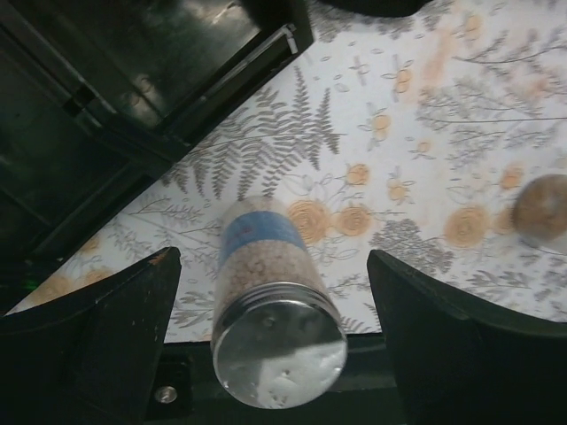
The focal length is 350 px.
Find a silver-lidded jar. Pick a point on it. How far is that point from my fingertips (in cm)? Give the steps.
Where the fingertips would meet: at (273, 257), depth ≈ 14.9 cm
Silver-lidded jar: at (278, 341), depth ≈ 14.0 cm
Ahead = object depth − fingertip depth = 14.0 − 14.9 = -0.9 cm
Right of the fingertips ≈ 0.2 cm
Down from the fingertips ≈ 3.3 cm
Distance = √(ahead² + right² + down²) = √((-0.9)² + 0.2² + 3.3²) = 3.4 cm
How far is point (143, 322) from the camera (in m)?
0.112
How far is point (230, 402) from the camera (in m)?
0.340
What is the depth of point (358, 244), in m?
0.300
